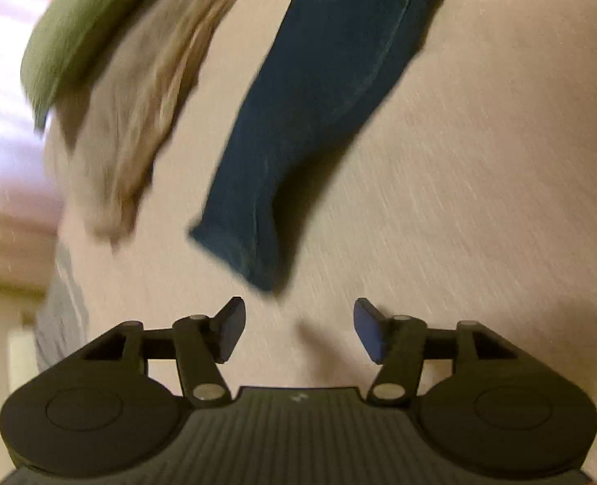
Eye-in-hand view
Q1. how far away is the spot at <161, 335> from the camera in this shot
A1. Estimated at 9.4 centimetres.

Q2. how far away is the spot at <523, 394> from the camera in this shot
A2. Estimated at 5.0 centimetres.

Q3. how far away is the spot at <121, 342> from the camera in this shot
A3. Estimated at 8.6 centimetres.

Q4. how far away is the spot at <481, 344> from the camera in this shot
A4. Estimated at 8.3 centimetres.

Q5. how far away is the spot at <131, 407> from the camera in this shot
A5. Estimated at 5.3 centimetres.

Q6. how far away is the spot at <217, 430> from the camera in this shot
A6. Estimated at 5.1 centimetres.

